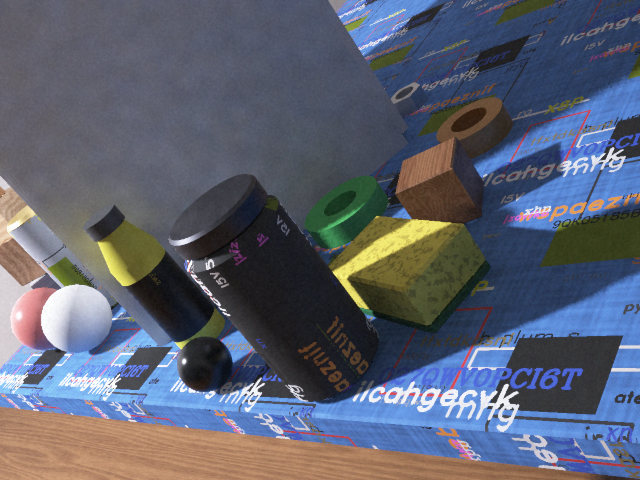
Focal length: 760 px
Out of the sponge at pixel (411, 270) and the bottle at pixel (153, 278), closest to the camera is the sponge.
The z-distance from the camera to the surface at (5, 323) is 110.0 inches.
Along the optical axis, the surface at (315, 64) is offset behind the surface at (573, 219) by 7.5 inches.
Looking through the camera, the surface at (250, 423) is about 20.6 inches away.
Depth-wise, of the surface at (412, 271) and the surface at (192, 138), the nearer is the surface at (412, 271).
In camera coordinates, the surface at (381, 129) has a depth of 27.2 inches.
